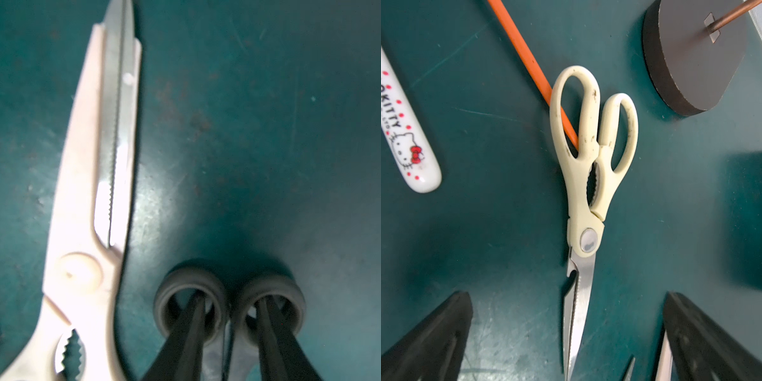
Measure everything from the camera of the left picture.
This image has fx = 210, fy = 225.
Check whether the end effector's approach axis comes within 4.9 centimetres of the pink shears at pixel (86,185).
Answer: No
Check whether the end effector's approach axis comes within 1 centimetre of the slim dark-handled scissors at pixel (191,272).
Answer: No
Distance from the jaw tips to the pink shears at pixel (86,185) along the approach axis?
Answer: It's 0.8 centimetres.
